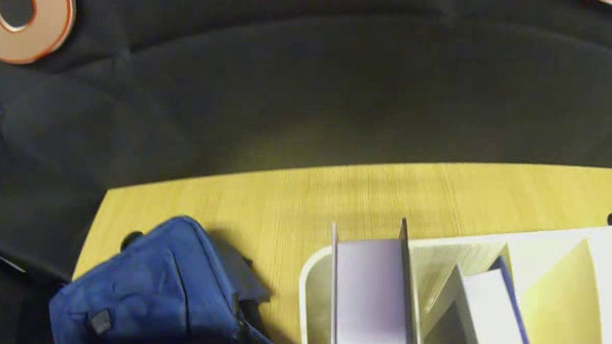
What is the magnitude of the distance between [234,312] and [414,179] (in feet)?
1.173

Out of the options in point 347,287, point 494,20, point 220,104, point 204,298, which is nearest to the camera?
point 347,287

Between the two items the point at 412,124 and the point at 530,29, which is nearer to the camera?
the point at 530,29

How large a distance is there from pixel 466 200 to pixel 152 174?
0.549 metres

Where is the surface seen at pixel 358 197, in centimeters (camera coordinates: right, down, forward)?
(8.2, 4.5, 51.1)

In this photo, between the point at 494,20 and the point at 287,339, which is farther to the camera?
the point at 287,339

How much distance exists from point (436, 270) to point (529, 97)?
299mm

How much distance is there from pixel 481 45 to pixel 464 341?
33.9 cm

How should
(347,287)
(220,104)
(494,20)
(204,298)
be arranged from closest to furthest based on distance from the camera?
(347,287)
(494,20)
(204,298)
(220,104)

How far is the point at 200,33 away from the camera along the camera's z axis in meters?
0.326

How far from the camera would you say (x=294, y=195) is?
20.92 inches

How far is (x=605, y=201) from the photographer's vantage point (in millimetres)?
413

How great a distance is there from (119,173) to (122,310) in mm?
348

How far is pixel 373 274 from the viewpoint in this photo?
0.463ft

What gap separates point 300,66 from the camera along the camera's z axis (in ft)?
1.235

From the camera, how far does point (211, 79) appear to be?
15.61 inches

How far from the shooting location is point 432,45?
32.7cm

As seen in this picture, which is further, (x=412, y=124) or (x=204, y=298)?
(x=412, y=124)

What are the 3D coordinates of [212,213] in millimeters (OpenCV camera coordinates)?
(-157, 72, 535)

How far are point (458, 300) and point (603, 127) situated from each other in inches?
17.03

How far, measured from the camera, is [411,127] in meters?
0.449

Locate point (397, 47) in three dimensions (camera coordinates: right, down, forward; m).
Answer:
(0.094, -0.163, 0.339)

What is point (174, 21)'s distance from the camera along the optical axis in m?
0.306
